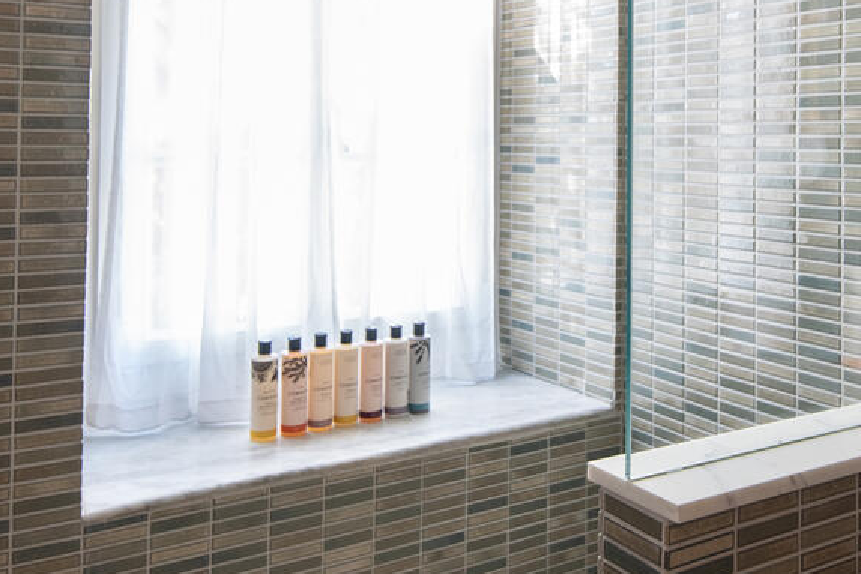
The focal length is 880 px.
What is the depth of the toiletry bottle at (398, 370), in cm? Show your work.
Edges: (397, 324), (396, 415)
Real size ≈ 19.8 cm
Size in pixels = √((397 − 396)² + (415 − 324)²) = 91 px
Depth = focal length × real size ÷ size in pixels = 880 × 19.8 ÷ 91 = 191.5 cm
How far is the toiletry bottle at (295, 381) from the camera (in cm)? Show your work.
Edges: (294, 337), (293, 437)
Real size ≈ 20.2 cm
Size in pixels = √((294 − 293)² + (437 − 337)²) = 100 px
Depth = focal length × real size ÷ size in pixels = 880 × 20.2 ÷ 100 = 177.8 cm
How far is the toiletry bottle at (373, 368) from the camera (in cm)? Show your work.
Edges: (371, 327), (370, 422)
Real size ≈ 20.3 cm
Size in pixels = √((371 − 370)² + (422 − 327)²) = 95 px
Depth = focal length × real size ÷ size in pixels = 880 × 20.3 ÷ 95 = 188.0 cm
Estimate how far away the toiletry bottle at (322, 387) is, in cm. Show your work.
Edges: (321, 332), (321, 430)
Real size ≈ 20.3 cm
Size in pixels = 430 − 332 = 98 px
Depth = focal length × real size ÷ size in pixels = 880 × 20.3 ÷ 98 = 182.3 cm
